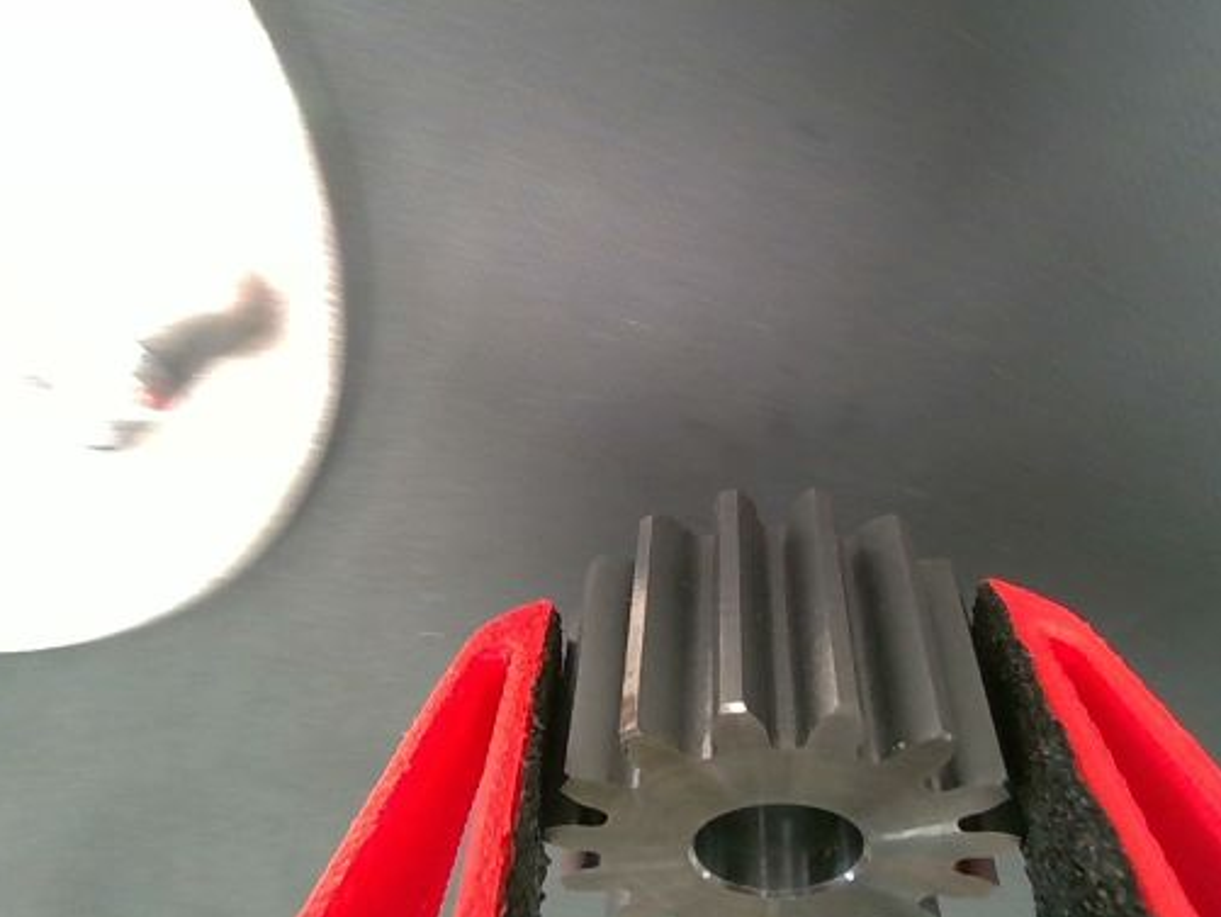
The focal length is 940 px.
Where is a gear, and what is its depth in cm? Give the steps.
Location: (784, 762)
Edges: (573, 693), (997, 755)
Apparent size = √((997 − 573)² + (755 − 693)²) = 429 px
Real size ≈ 3.6 cm
Depth = focal length × real size ÷ apparent size = 940 × 3.6 ÷ 429 = 7.9 cm
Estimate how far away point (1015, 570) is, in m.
0.134
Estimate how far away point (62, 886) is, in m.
0.184
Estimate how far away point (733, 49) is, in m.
0.100
